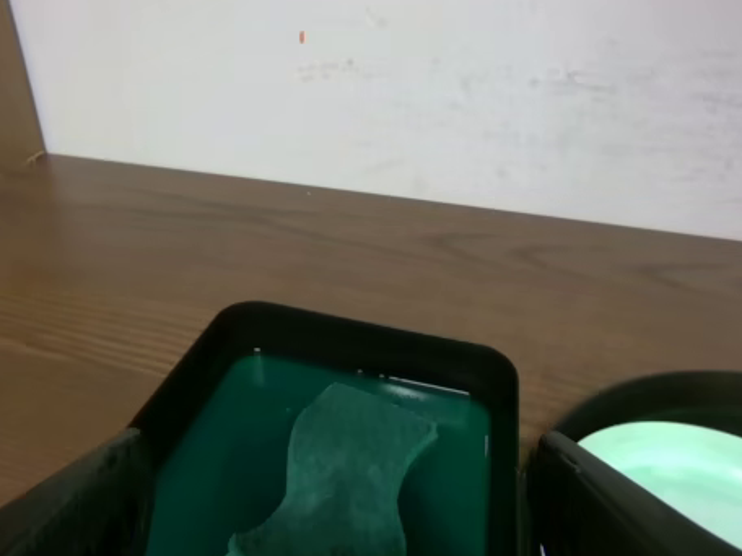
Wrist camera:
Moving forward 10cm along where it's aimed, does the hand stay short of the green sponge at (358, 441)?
Yes.
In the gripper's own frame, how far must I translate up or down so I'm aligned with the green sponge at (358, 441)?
Down 12.4cm.
